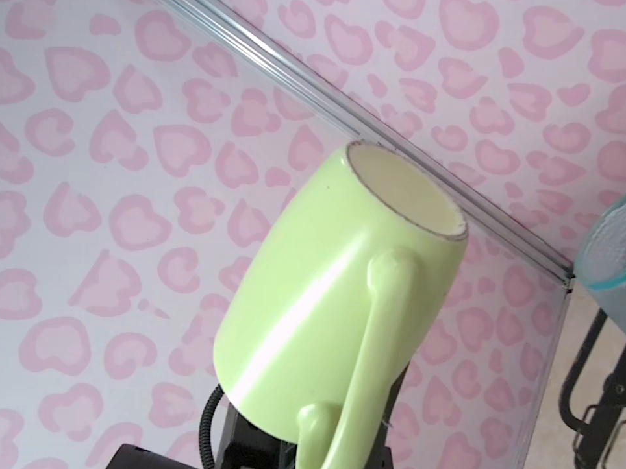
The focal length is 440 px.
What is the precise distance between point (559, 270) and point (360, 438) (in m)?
0.740

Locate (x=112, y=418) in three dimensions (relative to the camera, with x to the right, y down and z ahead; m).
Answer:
(-0.237, 0.214, 0.570)

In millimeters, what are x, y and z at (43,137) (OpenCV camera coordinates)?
(-327, -109, 642)

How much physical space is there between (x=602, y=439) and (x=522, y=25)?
414 millimetres

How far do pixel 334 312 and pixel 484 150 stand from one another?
22.44 inches

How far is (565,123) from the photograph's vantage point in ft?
1.712

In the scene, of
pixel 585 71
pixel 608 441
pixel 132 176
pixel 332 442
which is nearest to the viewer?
pixel 332 442

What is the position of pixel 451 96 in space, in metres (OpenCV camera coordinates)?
(0.196, -0.178, 0.600)

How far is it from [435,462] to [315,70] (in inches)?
23.72

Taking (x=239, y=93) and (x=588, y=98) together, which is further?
(x=239, y=93)

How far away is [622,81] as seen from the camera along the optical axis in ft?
1.445

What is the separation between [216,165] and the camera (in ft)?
2.223

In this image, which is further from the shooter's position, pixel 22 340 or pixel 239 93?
pixel 239 93

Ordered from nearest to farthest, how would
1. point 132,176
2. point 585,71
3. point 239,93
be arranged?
1. point 585,71
2. point 132,176
3. point 239,93

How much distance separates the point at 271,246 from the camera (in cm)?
17.0

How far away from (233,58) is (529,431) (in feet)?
2.373

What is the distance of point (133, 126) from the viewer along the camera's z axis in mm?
668

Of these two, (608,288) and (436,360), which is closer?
(608,288)

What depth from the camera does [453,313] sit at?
27.50 inches

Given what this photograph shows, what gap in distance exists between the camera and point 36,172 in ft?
2.066

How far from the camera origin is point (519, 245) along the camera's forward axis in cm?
72.7

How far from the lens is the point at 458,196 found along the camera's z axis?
2.339 ft

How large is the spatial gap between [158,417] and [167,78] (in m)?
0.436
